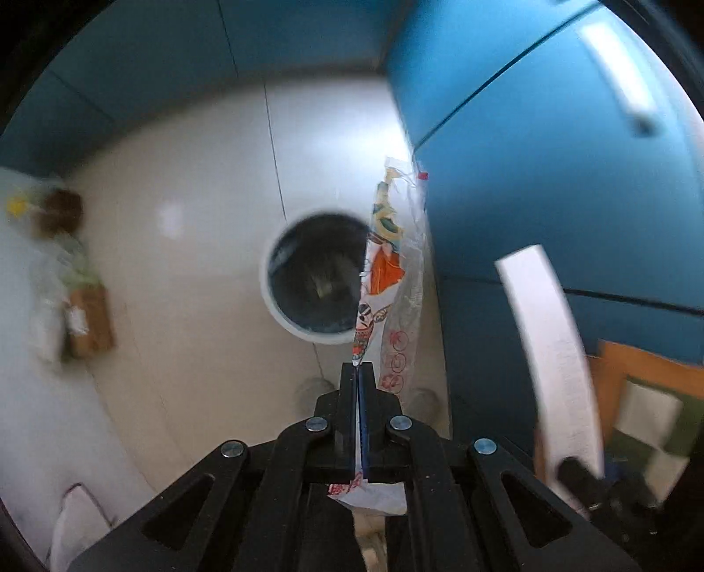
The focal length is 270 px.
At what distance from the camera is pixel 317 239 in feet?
1.705

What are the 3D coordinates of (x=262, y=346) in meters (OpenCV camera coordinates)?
(-0.229, 0.126, 0.658)

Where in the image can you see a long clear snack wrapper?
(392, 273)

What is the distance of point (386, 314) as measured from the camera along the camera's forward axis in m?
0.123

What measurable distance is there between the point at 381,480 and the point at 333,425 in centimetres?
2.4

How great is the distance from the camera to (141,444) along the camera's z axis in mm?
614

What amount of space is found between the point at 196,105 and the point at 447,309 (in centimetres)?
92.6

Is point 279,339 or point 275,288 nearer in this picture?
point 275,288

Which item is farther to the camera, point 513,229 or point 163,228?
point 163,228

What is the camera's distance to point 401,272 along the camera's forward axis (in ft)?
0.403

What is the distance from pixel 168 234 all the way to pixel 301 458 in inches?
29.12

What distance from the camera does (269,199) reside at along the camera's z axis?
0.627 m

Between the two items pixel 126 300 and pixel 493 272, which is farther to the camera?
pixel 126 300

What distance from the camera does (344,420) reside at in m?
0.081

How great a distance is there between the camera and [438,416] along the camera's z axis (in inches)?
29.12

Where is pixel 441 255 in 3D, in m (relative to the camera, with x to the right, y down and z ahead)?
(0.213, -0.099, 0.615)

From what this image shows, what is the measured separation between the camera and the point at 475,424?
57.6 cm

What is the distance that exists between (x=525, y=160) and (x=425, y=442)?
1.228 ft

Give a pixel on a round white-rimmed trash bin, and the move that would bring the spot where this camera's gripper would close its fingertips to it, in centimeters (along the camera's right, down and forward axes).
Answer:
(313, 282), offset (-8.2, -6.6, 44.0)
